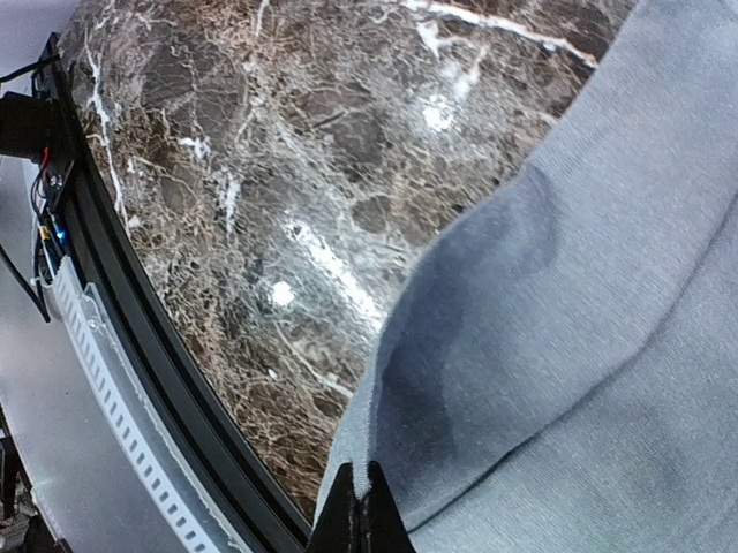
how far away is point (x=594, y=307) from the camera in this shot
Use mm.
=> 117 mm.
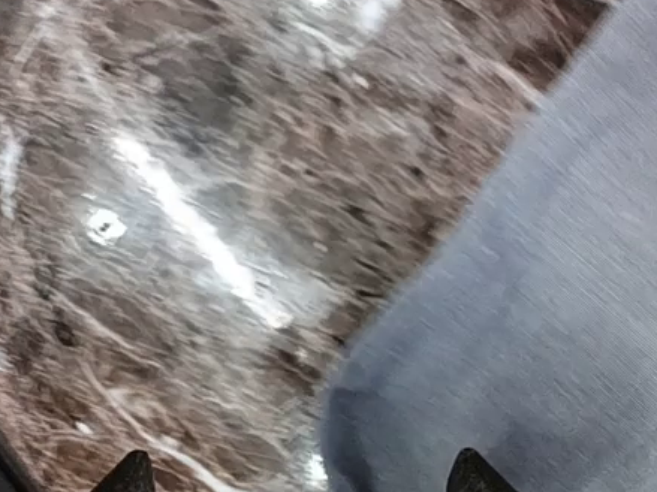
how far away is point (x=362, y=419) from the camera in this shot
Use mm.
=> 127 mm.
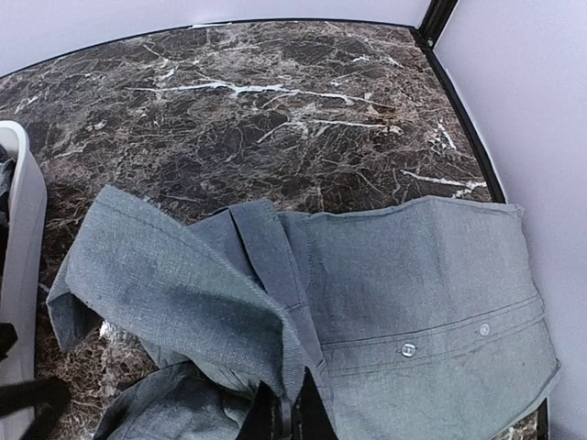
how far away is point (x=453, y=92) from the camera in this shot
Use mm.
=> 411 mm.
